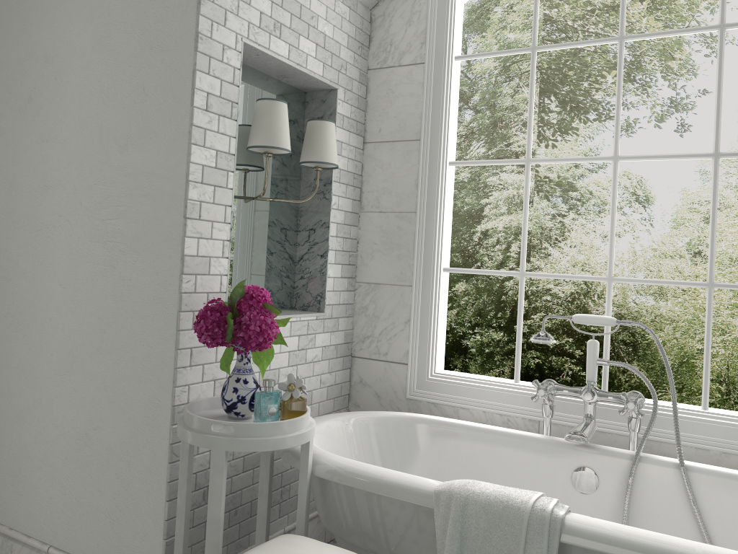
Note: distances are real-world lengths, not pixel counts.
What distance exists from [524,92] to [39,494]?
7.13m

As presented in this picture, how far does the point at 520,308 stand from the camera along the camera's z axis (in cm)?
292

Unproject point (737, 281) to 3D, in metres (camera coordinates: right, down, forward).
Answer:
(3.98, 0.34, 6.89)

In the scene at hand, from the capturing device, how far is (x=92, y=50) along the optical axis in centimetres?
258

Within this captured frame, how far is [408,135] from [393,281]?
737mm

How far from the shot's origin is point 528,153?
2936 millimetres

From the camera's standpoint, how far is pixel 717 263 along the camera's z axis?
6.99 meters

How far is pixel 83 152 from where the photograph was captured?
2579 mm

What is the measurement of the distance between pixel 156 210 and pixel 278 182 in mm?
782

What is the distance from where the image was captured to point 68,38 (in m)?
2.67

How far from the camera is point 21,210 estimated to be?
2768 millimetres

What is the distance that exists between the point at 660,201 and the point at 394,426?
5710 millimetres

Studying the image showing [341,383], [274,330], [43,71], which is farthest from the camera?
[341,383]

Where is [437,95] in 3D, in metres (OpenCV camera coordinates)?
(0.34, -0.76, 3.14)

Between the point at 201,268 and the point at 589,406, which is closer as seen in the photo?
the point at 201,268

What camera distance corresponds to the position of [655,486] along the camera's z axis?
2.32m

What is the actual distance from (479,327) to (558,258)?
4.41 ft

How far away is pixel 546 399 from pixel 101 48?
2.27m

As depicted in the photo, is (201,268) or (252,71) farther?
(252,71)

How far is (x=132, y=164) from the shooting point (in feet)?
7.98

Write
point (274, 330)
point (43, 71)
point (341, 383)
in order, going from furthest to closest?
1. point (341, 383)
2. point (43, 71)
3. point (274, 330)

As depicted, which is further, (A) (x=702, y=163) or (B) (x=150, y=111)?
(A) (x=702, y=163)

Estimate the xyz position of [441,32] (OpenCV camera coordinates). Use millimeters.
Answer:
(357, -1071, 3150)
